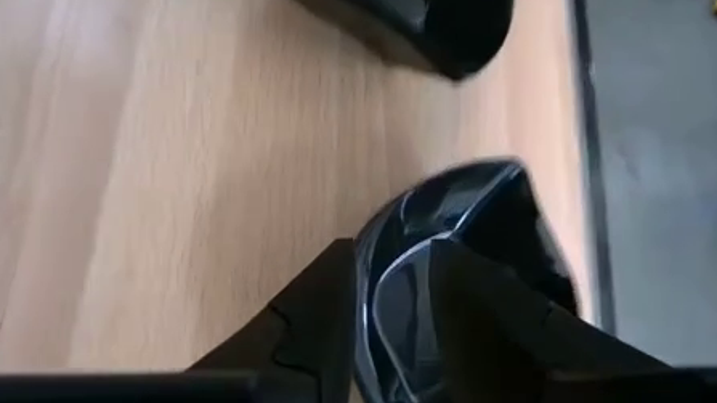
What's nearer the camera in this picture, the surface at (576,273) or the surface at (672,79)?
surface at (576,273)
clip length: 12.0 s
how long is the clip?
the clip is 12.0 s long.
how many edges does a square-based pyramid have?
a square-based pyramid has eight edges.
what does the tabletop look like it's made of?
it looks like wood, or something with a wood-grain finish.
Would the surface at (522,48) be farther from the viewpoint than the surface at (700,92)?
No
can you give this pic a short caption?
gripper reaching a glossy curved object
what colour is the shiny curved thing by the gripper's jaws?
it's black.
depth of the spot at (470,220)
Measure in inches. Just the number.
6.7
